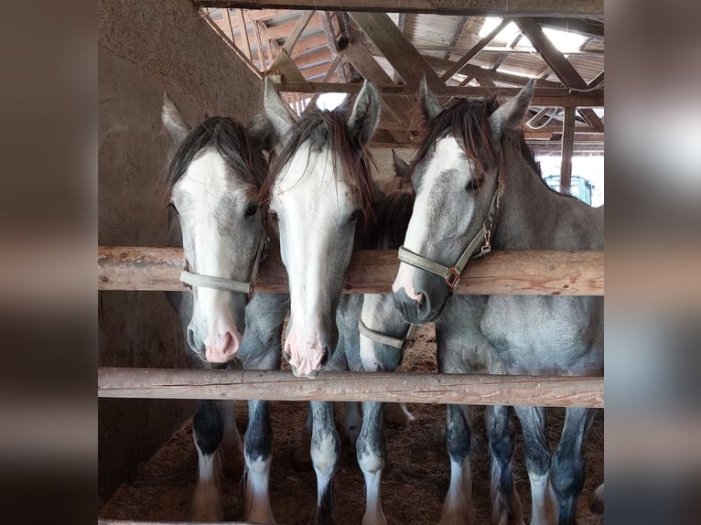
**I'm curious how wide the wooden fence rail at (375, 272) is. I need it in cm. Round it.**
Roughly 10 cm

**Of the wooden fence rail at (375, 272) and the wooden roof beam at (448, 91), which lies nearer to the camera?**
The wooden fence rail

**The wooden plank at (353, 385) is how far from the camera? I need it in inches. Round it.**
Roughly 62 in

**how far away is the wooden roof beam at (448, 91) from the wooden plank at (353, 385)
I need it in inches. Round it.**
Roughly 115 in

